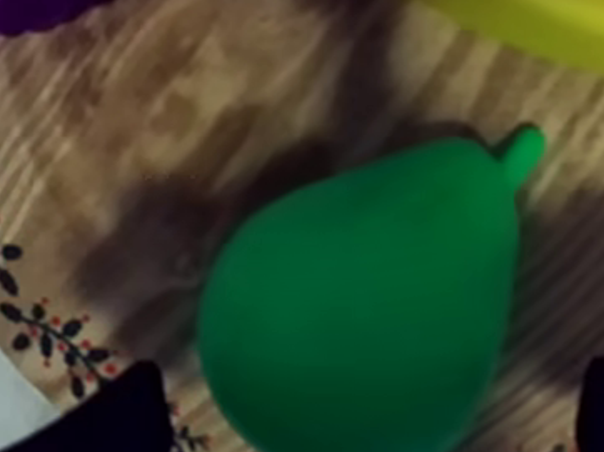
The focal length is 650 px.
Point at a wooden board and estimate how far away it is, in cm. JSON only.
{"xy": [154, 105], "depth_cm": 15.5}
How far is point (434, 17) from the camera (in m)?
0.149
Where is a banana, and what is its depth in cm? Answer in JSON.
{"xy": [571, 0], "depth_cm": 11.3}
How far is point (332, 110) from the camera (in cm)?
15.5
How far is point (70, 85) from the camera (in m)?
0.153
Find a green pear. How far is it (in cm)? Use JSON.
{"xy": [362, 332], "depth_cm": 11.7}
